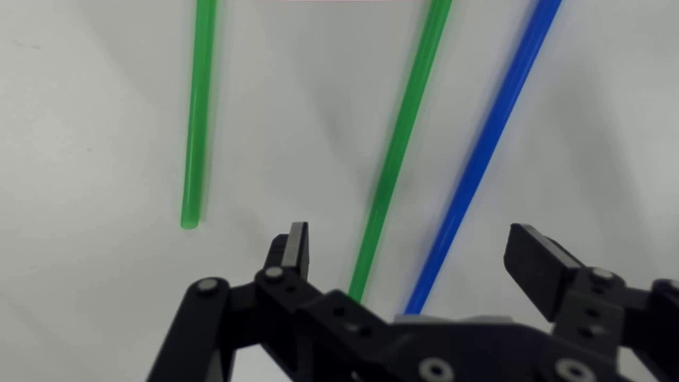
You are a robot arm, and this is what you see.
Point (76,247): less than 120 mm from camera? Return a boolean.
False
Estimate the true distance between point (231,66) and point (89,162). Answer in millimeters.
88 mm.
Give the pixel coordinates of the blue straw.
(488,143)
Find the depth of the green straw at (403,122). Answer in millimeters.
170 mm.
